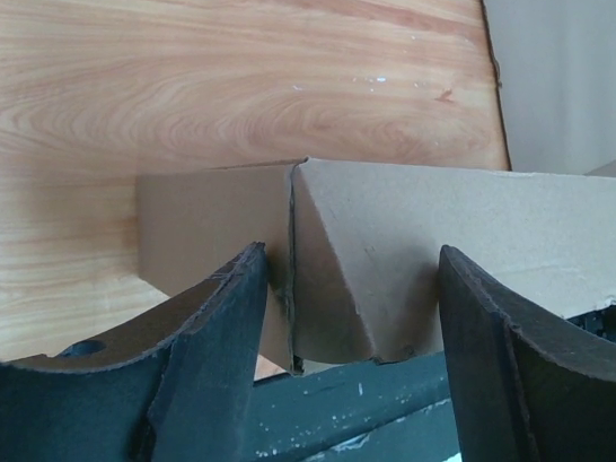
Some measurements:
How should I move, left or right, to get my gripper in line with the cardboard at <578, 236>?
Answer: right
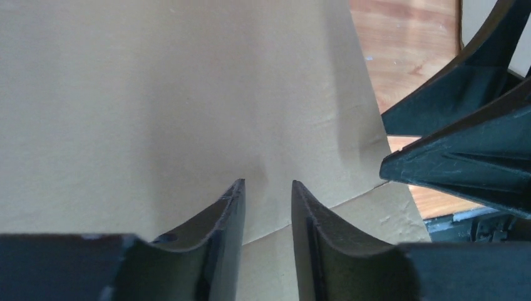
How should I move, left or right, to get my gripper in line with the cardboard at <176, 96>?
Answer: left
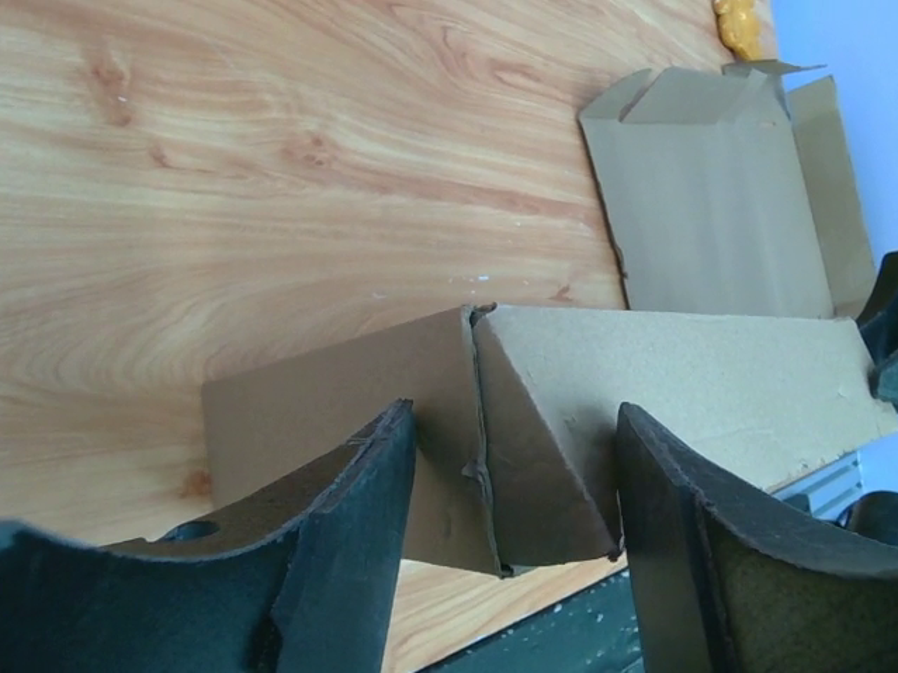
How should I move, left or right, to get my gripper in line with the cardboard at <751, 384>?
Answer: right
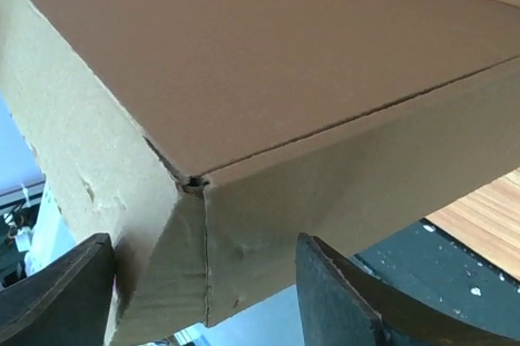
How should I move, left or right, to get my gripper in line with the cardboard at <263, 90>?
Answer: right
